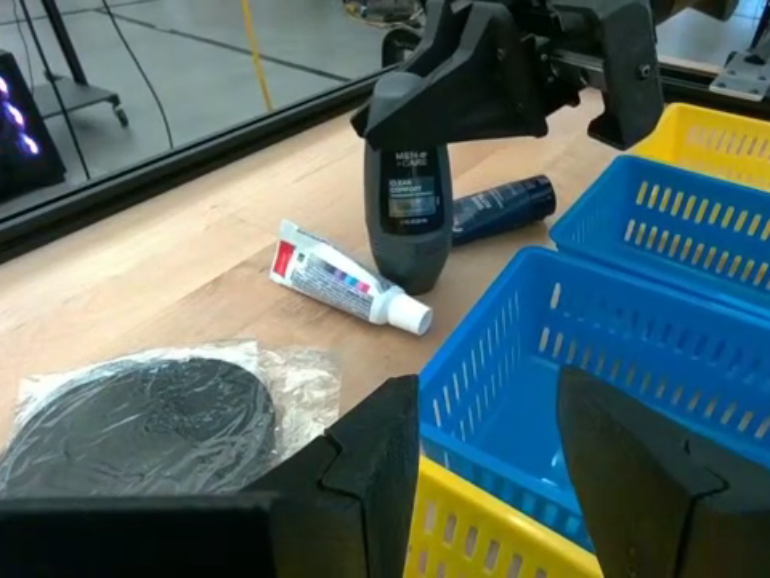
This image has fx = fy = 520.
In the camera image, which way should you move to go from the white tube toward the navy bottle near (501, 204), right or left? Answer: Right
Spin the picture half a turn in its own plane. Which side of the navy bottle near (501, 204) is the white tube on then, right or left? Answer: Right
